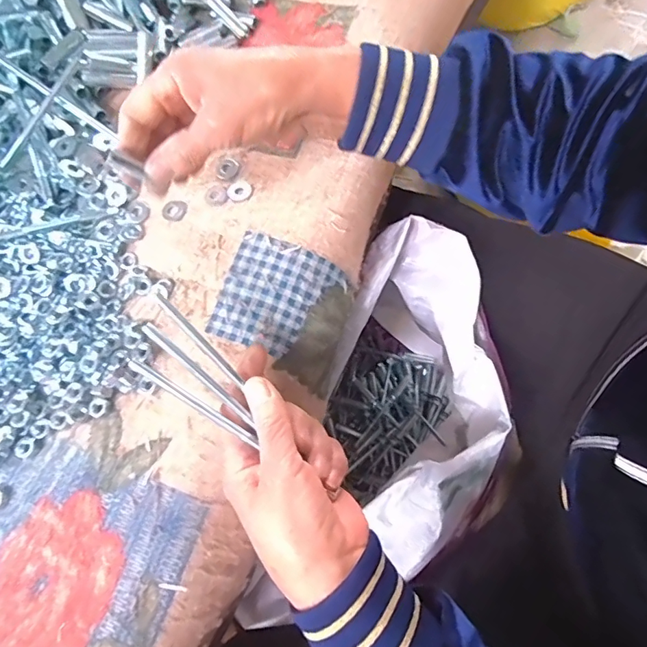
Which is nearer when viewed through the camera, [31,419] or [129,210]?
[31,419]

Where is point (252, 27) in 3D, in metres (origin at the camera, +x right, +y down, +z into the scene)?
(-0.064, -0.267, 0.428)

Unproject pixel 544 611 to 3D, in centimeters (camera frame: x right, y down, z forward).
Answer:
(16.6, 21.6, 35.6)

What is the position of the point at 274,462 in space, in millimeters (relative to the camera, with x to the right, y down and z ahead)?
(-27, 76, 260)

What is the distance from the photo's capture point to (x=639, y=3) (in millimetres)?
1091

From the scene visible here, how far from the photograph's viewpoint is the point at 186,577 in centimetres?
29.6

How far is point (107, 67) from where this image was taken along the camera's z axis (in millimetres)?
410

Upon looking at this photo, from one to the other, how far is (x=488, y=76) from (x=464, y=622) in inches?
12.48

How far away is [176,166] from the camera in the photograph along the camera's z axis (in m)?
0.297

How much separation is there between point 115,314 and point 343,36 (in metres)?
0.308

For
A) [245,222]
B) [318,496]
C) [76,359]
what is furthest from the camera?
[245,222]

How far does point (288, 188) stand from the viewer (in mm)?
374

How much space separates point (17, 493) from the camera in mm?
320

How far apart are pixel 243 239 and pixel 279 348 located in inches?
3.51

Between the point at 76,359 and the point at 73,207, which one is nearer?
the point at 76,359

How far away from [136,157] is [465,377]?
32.8 centimetres

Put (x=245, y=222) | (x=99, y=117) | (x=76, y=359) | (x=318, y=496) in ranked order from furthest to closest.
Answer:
(x=99, y=117)
(x=245, y=222)
(x=76, y=359)
(x=318, y=496)

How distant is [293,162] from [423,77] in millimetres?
125

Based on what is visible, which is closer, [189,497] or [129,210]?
[189,497]

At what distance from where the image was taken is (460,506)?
41.0 centimetres

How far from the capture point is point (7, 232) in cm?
35.3

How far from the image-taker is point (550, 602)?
14.18 inches

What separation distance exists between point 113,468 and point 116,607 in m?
0.082
